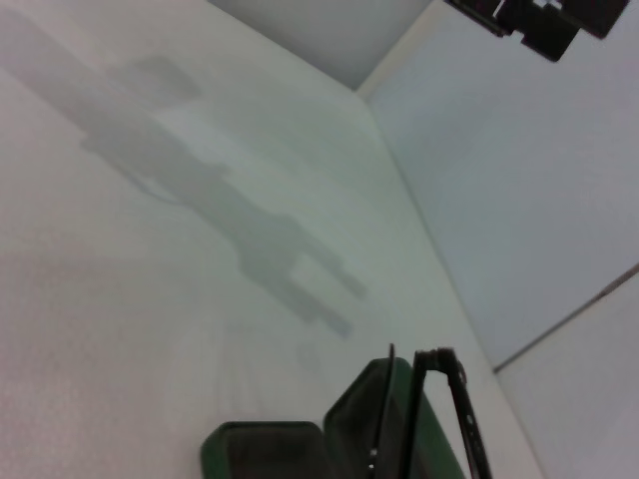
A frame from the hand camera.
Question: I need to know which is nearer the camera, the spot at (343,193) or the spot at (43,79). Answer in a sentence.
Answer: In the depth comparison of the spot at (343,193) and the spot at (43,79), the closer one is the spot at (43,79).

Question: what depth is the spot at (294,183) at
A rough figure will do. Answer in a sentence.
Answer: Relative to the camera, the spot at (294,183) sits at a depth of 0.44 m.

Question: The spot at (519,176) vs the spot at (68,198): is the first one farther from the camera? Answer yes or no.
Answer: yes

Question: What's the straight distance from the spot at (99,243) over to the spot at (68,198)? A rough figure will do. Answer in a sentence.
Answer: The distance of the spot at (99,243) from the spot at (68,198) is about 0.03 m.

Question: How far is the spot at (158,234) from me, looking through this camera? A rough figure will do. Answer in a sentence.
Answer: In this image, the depth of the spot at (158,234) is roughly 0.31 m.

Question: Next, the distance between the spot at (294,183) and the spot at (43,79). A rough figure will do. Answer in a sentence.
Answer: The actual distance between the spot at (294,183) and the spot at (43,79) is close to 0.18 m.

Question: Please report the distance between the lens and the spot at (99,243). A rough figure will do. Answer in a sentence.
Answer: The estimated depth of the spot at (99,243) from the camera is 0.28 m.

